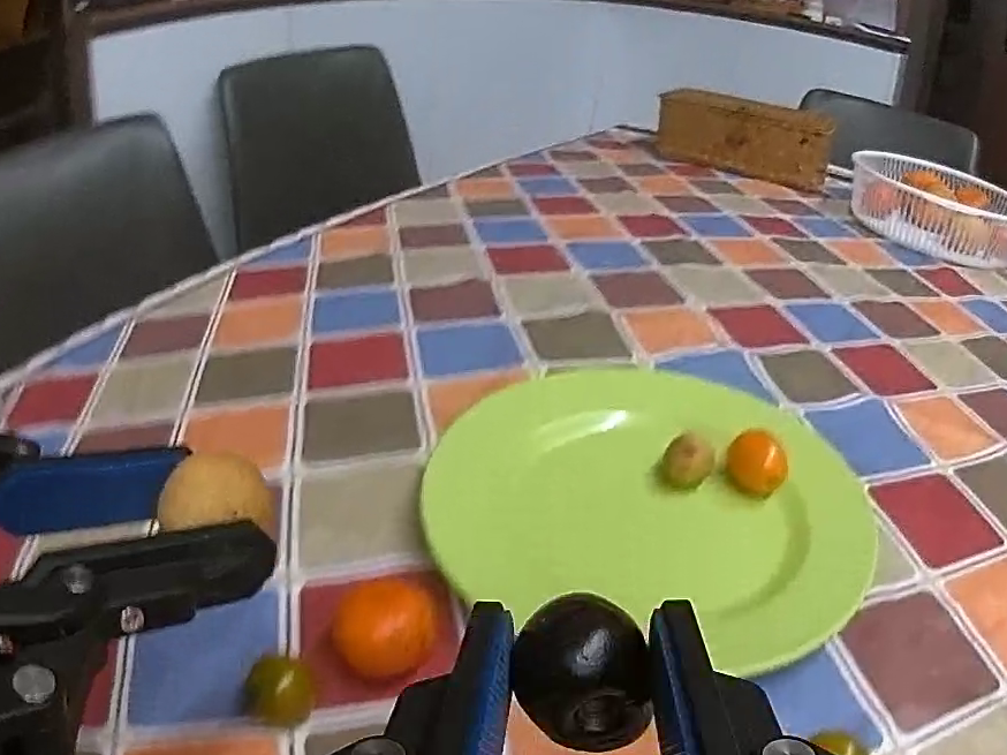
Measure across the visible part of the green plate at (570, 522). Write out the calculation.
Actual size ≈ 21.9 cm
Edge pixels: (429, 458), (876, 563)
Size in pixels = √((876 - 429)² + (563 - 458)²) = 459 px
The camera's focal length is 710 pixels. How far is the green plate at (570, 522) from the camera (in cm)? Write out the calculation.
Depth = focal length × actual size / size in pixels = 710 × 21.9 / 459 = 33.9 cm
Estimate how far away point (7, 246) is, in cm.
63.5
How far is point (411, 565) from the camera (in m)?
0.31
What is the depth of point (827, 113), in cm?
118.3
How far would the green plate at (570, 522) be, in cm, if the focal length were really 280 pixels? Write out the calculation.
Depth = focal length × actual size / size in pixels = 280 × 21.9 / 459 = 13.4 cm
